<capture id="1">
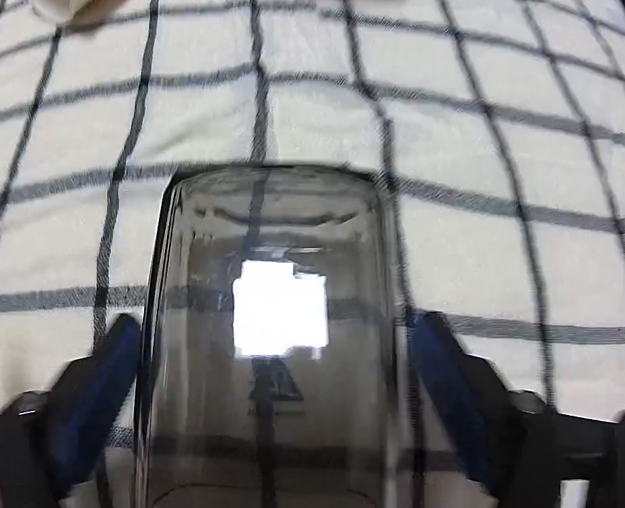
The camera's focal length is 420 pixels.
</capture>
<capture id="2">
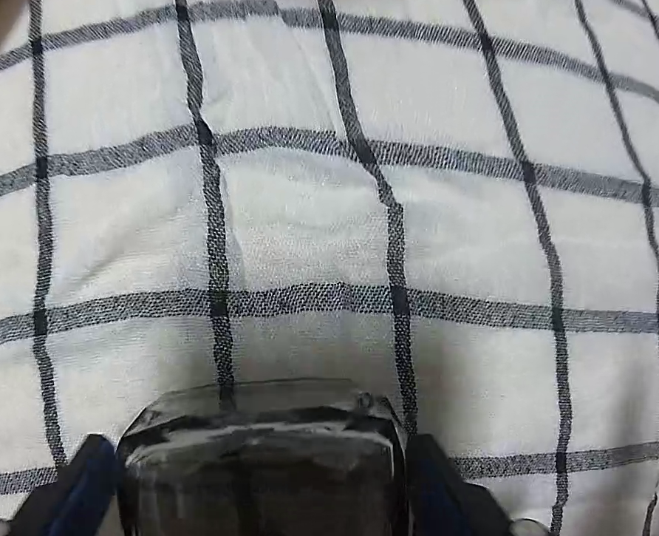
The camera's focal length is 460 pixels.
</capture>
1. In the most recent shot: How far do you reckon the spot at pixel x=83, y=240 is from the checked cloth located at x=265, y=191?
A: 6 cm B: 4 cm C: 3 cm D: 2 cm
A
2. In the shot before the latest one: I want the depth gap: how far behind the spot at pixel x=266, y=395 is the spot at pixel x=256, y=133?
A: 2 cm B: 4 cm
B
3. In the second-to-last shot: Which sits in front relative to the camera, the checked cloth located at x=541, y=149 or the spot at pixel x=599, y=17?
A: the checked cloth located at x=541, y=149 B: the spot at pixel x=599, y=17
A
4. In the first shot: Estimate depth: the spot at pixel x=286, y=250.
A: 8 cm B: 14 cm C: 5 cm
B
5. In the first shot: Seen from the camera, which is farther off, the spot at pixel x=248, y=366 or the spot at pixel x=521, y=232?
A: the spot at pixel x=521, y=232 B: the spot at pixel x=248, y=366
A
